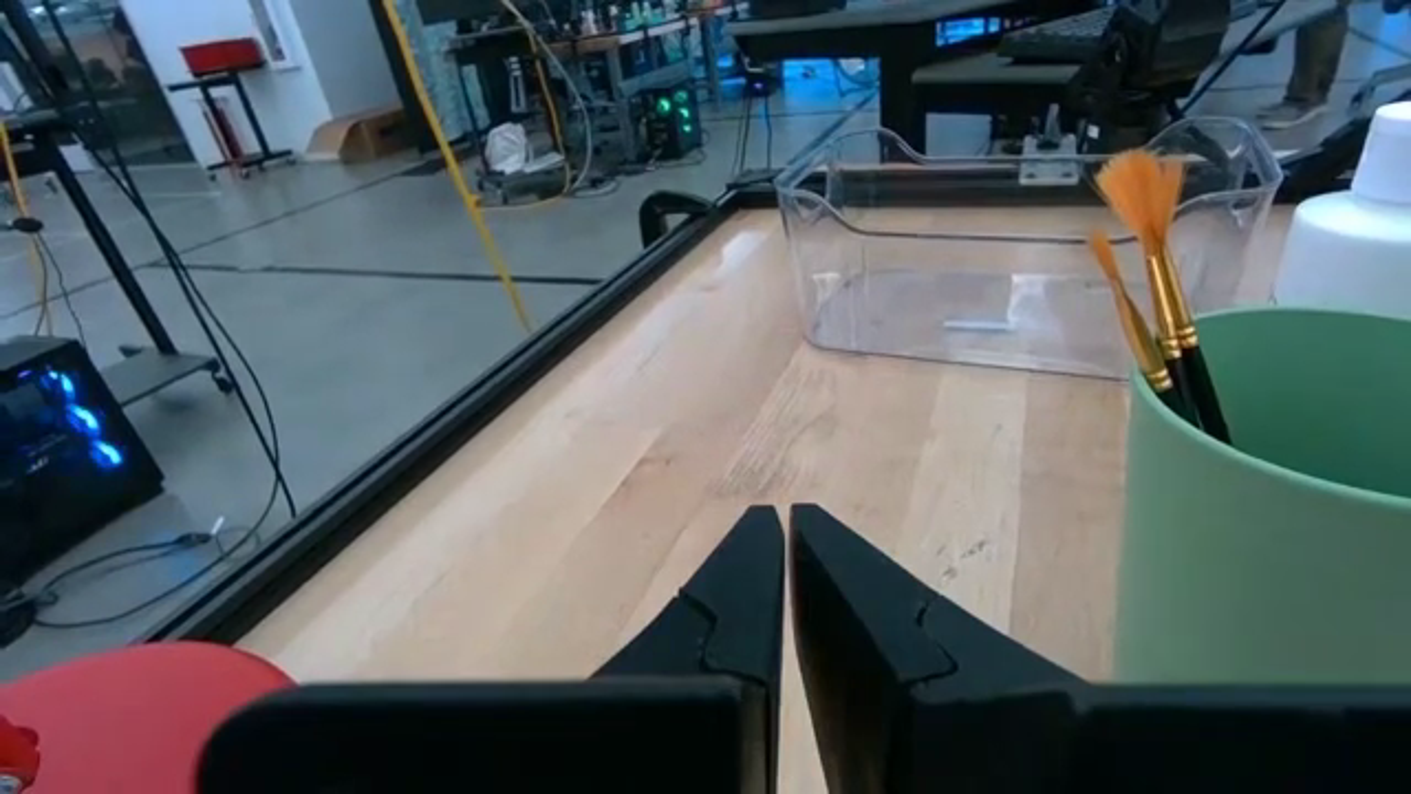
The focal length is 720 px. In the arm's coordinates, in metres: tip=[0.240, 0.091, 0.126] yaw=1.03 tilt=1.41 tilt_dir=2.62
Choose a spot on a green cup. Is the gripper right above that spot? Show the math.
Green cup: at (1266, 532)
Going straight down, the gripper lands: below the picture
Gap right in the picture ≈ 0.097 m
Gap up in the picture ≈ 0.025 m
Picture right, in the arm's axes = (cos(yaw), sin(yaw)) = (cos(1.03), sin(1.03)) = (0.515, 0.857)
Picture up, in the arm's axes = (-sin(yaw), cos(yaw)) = (-0.857, 0.515)
Move = gap right * picture right + gap up * picture up = 0.097 * (0.515, 0.857) + 0.025 * (-0.857, 0.515) = (0.029, 0.096) m
Target = tip + move = (0.240, 0.091) + (0.029, 0.096) = (0.269, 0.187) m
Length of the move = sqrt(0.029^2 + 0.096^2) = 0.100 m
Lined up (within 0.02 m)? 0.100 >= 0.02, so no
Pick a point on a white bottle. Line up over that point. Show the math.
White bottle: at (1345, 272)
Going straight down, the gripper lands: below the picture
Gap right in the picture ≈ 0.169 m
Gap up in the picture ≈ 0.107 m
Picture right, in the arm's axes = (cos(yaw), sin(yaw)) = (cos(1.03), sin(1.03)) = (0.515, 0.857)
Picture up, in the arm's axes = (-sin(yaw), cos(yaw)) = (-0.857, 0.515)
Move = gap right * picture right + gap up * picture up = 0.169 * (0.515, 0.857) + 0.107 * (-0.857, 0.515) = (-0.005, 0.200) m
Target = tip + move = (0.240, 0.091) + (-0.005, 0.200) = (0.235, 0.291) m
Length of the move = sqrt((-0.005)^2 + 0.200^2) = 0.200 m
Lined up already (within 0.02 m)? 0.200 >= 0.02, so no
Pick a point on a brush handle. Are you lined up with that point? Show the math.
Brush handle: at (1198, 373)
Going straight down, the gripper lands: below the picture
Gap right in the picture ≈ 0.109 m
Gap up in the picture ≈ 0.071 m
Picture right, in the arm's axes = (cos(yaw), sin(yaw)) = (cos(1.03), sin(1.03)) = (0.515, 0.857)
Picture up, in the arm's axes = (-sin(yaw), cos(yaw)) = (-0.857, 0.515)
Move = gap right * picture right + gap up * picture up = 0.109 * (0.515, 0.857) + 0.071 * (-0.857, 0.515) = (-0.005, 0.130) m
Target = tip + move = (0.240, 0.091) + (-0.005, 0.130) = (0.235, 0.221) m
Length of the move = sqrt((-0.005)^2 + 0.130^2) = 0.130 m
Lined up (within 0.02 m)? 0.130 >= 0.02, so no
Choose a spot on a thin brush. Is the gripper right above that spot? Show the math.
Thin brush: at (1134, 327)
Going straight down, the gripper lands: below the picture
Gap right in the picture ≈ 0.096 m
Gap up in the picture ≈ 0.080 m
Picture right, in the arm's axes = (cos(yaw), sin(yaw)) = (cos(1.03), sin(1.03)) = (0.515, 0.857)
Picture up, in the arm's axes = (-sin(yaw), cos(yaw)) = (-0.857, 0.515)
Move = gap right * picture right + gap up * picture up = 0.096 * (0.515, 0.857) + 0.080 * (-0.857, 0.515) = (-0.019, 0.123) m
Target = tip + move = (0.240, 0.091) + (-0.019, 0.123) = (0.221, 0.214) m
Length of the move = sqrt((-0.019)^2 + 0.123^2) = 0.124 m
Lined up (within 0.02 m)? 0.124 >= 0.02, so no
